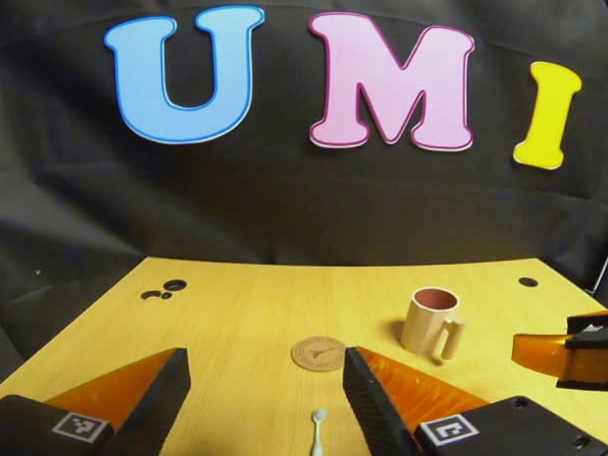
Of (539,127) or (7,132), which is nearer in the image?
(7,132)

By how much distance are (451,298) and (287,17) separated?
2.085 feet

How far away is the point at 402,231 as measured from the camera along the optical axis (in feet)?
2.328

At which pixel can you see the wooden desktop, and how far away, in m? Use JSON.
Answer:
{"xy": [231, 324], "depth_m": 0.530}

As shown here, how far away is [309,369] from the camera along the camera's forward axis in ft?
1.402

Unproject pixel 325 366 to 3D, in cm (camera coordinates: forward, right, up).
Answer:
(43.3, 3.5, -23.1)

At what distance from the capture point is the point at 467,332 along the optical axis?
47.5cm

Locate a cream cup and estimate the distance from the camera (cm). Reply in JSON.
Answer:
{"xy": [431, 323], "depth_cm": 42.7}

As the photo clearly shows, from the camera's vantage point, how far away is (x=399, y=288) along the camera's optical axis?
659 mm

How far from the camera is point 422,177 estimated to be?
65.0cm

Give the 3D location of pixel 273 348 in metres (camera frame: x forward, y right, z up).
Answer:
(0.475, -0.044, -0.216)

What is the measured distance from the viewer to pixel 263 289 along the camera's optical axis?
656mm

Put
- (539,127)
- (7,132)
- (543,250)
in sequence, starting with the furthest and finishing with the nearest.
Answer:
(543,250) > (539,127) > (7,132)

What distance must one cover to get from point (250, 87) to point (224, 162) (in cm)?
17.8

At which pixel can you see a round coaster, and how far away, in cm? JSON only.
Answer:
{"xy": [318, 354], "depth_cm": 46.0}

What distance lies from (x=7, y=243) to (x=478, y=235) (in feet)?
3.700

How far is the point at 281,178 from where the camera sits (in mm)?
641

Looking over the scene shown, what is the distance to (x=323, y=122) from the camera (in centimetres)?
58.8

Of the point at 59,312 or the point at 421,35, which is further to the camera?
the point at 59,312

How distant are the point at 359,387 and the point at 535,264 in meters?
0.870
